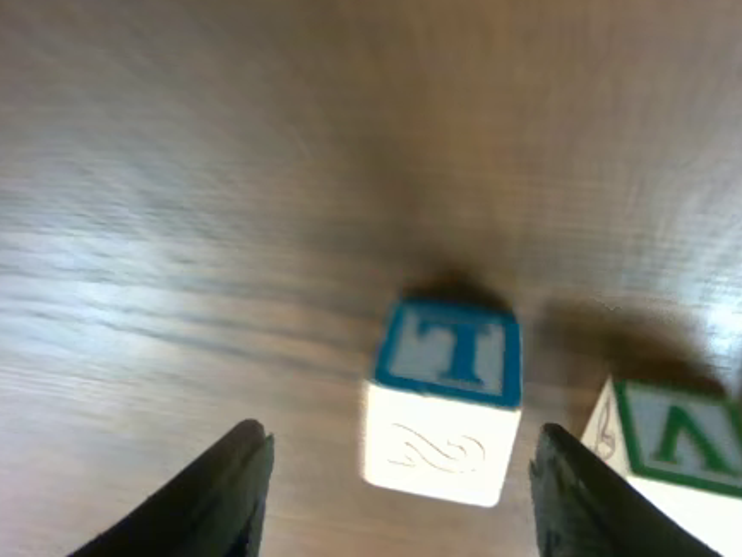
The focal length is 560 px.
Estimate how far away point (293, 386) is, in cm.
15.4
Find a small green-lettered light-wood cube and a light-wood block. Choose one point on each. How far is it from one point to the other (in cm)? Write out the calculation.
Small green-lettered light-wood cube: at (667, 436), depth ≈ 11.9 cm
Light-wood block: at (442, 388), depth ≈ 10.7 cm
Gap across the image ≈ 5.1 cm
Depth gap = 11.9 − 10.7 = 1.2 cm
Distance = √(gap across the image² + depth gap²) = √(5.1² + 1.2²) = 5.2 cm
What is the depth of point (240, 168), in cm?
12.3
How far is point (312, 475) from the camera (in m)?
0.172
